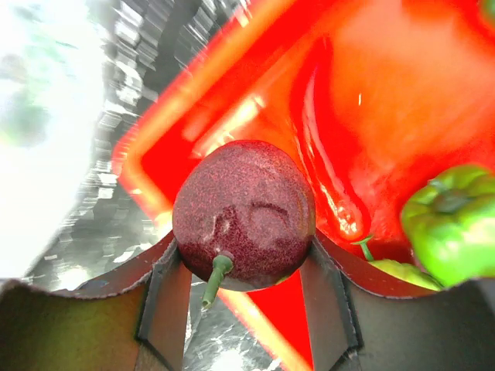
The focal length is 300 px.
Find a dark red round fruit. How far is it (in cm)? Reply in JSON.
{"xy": [244, 201], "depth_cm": 10.1}
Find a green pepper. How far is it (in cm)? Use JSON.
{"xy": [452, 220], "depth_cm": 18.9}
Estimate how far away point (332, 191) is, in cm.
24.3
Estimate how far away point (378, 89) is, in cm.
24.5
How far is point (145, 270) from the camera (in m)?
0.084
